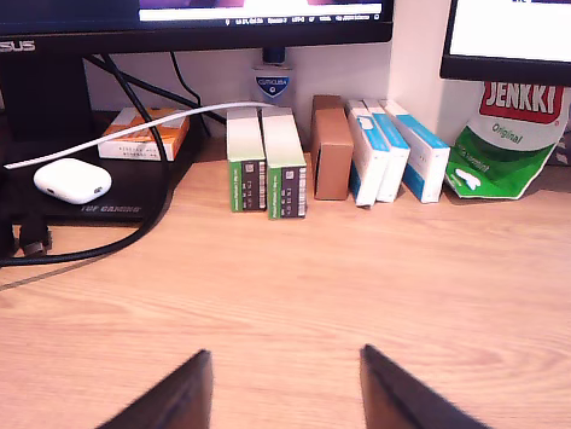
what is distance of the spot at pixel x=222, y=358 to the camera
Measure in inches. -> 12.4 inches.
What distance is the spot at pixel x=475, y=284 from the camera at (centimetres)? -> 38.9 centimetres.
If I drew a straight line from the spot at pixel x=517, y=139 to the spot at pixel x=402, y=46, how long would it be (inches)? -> 6.0 inches.
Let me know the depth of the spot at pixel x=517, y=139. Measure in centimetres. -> 53.8 centimetres.
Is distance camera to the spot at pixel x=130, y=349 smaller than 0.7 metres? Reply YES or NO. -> YES.
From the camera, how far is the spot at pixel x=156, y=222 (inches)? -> 18.1 inches.
